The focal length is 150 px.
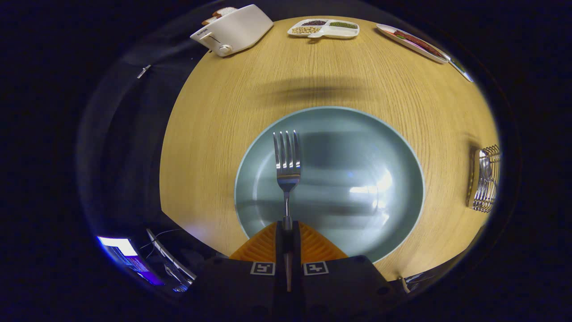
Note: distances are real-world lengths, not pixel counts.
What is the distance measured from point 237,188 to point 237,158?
2.35 inches

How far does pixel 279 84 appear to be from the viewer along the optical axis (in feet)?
0.63

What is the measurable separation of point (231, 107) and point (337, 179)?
0.21 metres

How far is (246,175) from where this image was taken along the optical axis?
17.0cm

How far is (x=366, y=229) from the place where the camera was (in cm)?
13.6

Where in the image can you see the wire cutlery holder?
(484, 184)

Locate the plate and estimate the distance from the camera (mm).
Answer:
(357, 134), 144 mm

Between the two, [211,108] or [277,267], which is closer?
[277,267]

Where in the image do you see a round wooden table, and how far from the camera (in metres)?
(214, 134), 0.225 metres

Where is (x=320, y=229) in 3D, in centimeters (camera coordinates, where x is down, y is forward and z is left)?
(8.4, 15.5, -3.6)

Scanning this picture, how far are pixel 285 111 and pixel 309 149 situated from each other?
0.07m

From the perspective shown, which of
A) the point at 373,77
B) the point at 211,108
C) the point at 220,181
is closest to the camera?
the point at 373,77

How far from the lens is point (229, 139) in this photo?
0.695 ft

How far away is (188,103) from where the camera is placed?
281 millimetres

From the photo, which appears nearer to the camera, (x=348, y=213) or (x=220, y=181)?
(x=348, y=213)

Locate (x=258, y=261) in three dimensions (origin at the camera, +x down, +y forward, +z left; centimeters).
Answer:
(6.5, 6.9, 1.9)

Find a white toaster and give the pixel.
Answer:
(232, 30)

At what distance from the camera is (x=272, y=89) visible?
194 mm

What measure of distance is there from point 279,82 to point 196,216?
322mm

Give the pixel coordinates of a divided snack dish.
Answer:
(323, 28)

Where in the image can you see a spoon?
[484, 162]

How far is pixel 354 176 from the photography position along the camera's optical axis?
0.15 meters

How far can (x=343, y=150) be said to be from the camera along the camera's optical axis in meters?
0.15
